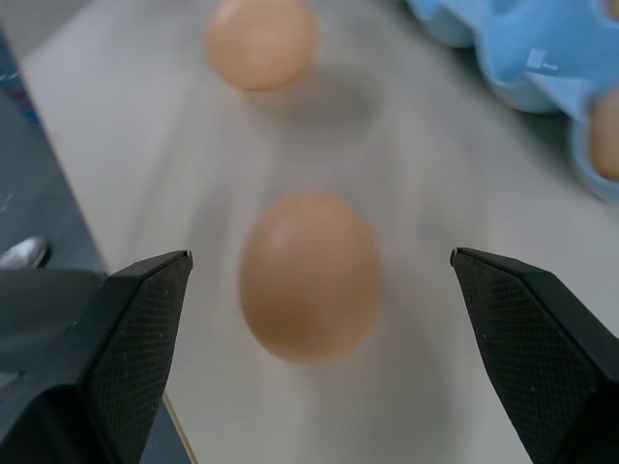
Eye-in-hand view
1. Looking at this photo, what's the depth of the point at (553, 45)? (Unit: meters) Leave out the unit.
0.131
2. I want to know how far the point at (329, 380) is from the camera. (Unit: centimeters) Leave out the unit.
11.0
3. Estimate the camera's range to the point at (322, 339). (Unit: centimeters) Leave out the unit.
10.4
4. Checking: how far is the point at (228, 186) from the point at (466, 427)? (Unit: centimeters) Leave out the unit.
11.5
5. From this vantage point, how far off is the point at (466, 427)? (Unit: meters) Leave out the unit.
0.097
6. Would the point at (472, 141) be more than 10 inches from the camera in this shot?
No
